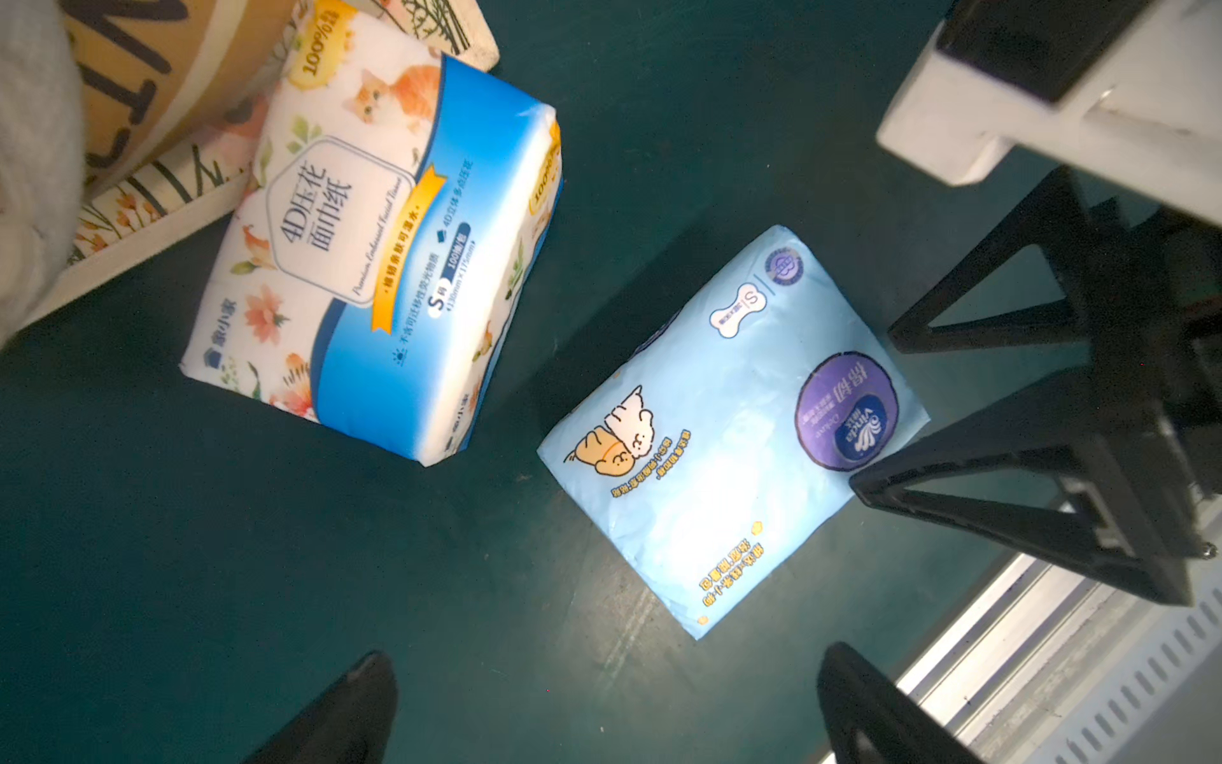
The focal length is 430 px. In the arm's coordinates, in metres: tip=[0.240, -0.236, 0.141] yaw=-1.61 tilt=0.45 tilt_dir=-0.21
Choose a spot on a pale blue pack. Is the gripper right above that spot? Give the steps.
Pale blue pack: pixel (714, 431)
Where the gripper would land: (584, 499)
Offset right in the picture ≈ 0.049 m
Offset up in the picture ≈ 0.038 m
Picture right, in the arm's axes = (cos(yaw), sin(yaw)) = (cos(-1.61), sin(-1.61)) = (-0.039, -0.999)
Picture up, in the arm's axes = (-sin(yaw), cos(yaw)) = (0.999, -0.039)
Move = offset right * picture right + offset up * picture up = 0.049 * (-0.039, -0.999) + 0.038 * (0.999, -0.039) = (0.036, -0.050) m
Target = tip + move = (0.240, -0.236) + (0.036, -0.050) = (0.276, -0.286) m
Length of the move = sqrt(0.036^2 + (-0.050)^2) = 0.062 m
Lined up (within 0.02 m)? 0.062 >= 0.02, so no
